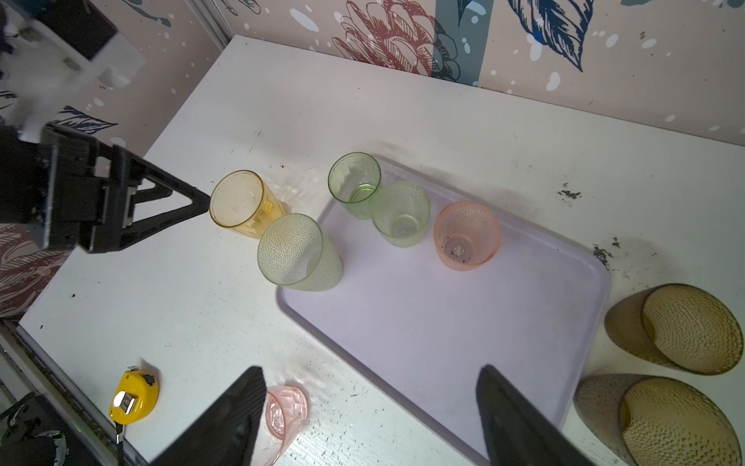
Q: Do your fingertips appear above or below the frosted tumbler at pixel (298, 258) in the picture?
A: below
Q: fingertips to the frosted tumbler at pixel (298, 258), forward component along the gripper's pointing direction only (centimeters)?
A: roughly 18.7 centimeters
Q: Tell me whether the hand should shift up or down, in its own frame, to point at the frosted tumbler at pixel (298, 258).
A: down
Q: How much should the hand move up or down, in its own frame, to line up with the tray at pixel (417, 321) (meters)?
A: down 0.173 meters
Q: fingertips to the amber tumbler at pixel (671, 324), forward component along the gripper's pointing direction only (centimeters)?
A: roughly 14.3 centimeters
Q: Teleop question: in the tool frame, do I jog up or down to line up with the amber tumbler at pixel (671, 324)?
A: down
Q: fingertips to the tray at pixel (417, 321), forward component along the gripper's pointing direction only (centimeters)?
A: roughly 19.8 centimeters
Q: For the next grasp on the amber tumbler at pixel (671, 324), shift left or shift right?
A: right
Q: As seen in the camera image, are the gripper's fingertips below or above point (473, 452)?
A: above
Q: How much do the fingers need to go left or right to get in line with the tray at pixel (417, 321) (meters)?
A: right 0.065 meters
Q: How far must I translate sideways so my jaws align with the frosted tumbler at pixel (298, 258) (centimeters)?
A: left 7.8 centimeters
